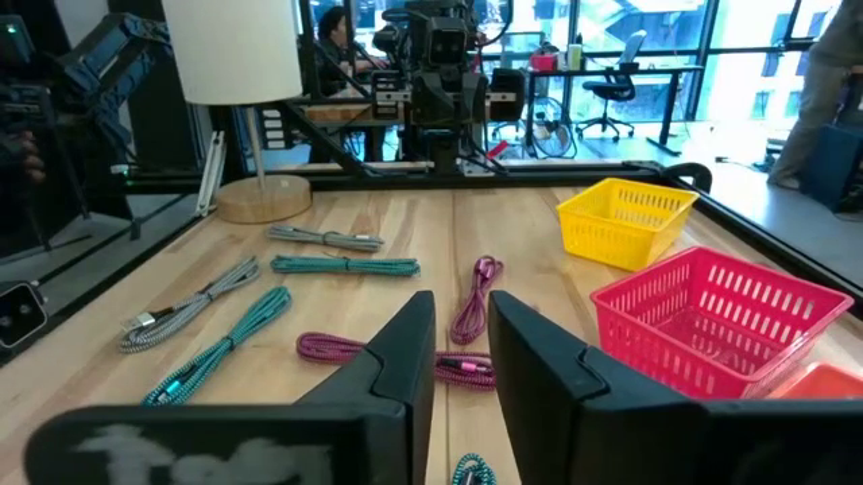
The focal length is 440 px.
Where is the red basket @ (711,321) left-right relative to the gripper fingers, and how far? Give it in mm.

It's 232 millimeters to the right.

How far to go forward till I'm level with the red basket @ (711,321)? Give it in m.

About 0.231 meters.

